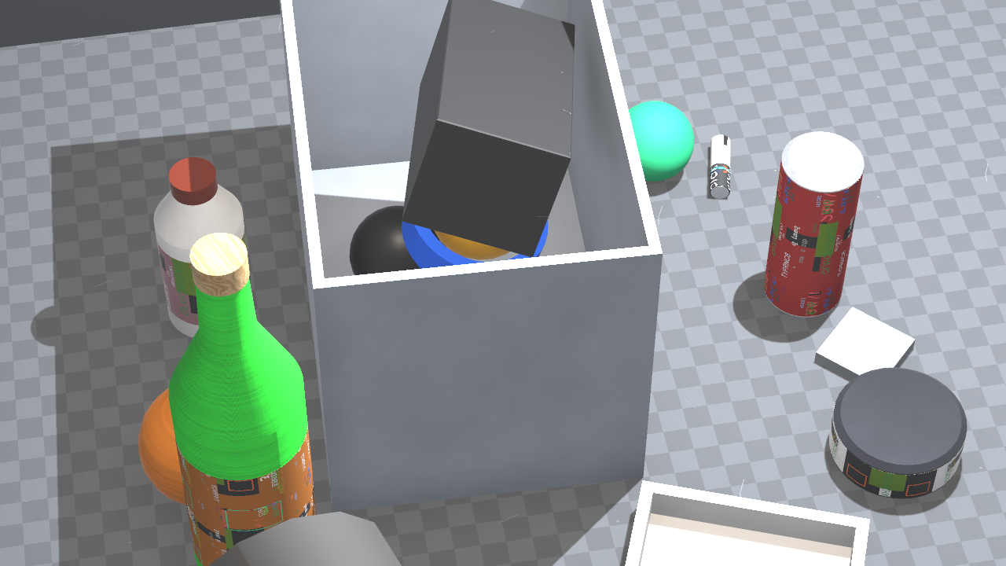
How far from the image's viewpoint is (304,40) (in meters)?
1.595

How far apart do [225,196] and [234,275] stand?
298 mm

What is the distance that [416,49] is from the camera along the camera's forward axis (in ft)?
5.299

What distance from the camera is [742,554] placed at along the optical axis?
4.867ft

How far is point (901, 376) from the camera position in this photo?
5.035 feet

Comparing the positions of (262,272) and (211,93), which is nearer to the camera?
(262,272)

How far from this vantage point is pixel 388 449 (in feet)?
4.802

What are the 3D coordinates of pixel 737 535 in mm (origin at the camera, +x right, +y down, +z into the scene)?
(147, 159, 1493)

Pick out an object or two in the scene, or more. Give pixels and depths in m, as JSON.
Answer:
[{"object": "ball", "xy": [662, 139], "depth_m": 1.649}, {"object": "tile", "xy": [863, 346], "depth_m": 1.583}]

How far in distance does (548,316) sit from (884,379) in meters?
0.268

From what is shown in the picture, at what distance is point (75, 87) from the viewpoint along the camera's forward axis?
68.84 inches

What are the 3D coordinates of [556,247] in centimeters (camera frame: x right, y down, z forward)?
(3.7, -2.5, 164.7)

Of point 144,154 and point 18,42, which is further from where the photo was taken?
point 18,42

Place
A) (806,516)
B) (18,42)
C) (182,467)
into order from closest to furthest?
(182,467)
(806,516)
(18,42)

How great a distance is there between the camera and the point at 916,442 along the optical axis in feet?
4.922

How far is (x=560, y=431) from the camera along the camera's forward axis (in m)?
1.474

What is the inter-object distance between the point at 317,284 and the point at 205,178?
0.203 m

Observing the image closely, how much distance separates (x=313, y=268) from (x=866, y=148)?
52.7 cm
